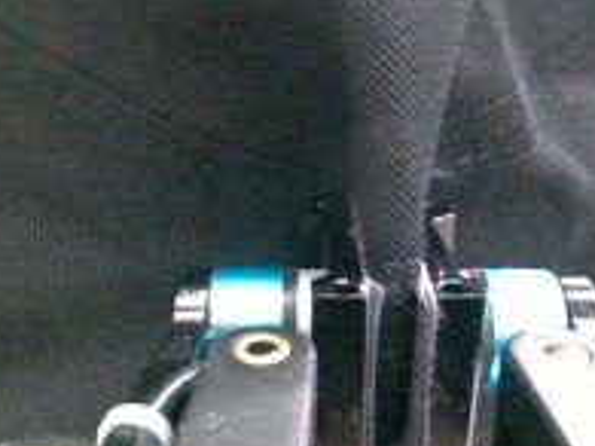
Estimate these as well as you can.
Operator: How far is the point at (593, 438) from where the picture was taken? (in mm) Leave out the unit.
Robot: 62
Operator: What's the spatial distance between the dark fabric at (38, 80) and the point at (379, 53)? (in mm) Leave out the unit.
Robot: 86
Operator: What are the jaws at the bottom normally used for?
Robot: Gripping and holding things
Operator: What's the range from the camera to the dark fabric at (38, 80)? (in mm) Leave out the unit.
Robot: 142
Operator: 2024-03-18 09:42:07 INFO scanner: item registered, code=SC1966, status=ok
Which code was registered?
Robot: The registered code was SC1966.
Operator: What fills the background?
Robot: The background is filled with black or dark grey material with a fine ribbed texture.
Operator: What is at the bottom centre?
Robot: It is a black gripper with blue parts on either side.
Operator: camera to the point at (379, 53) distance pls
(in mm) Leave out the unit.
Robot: 89
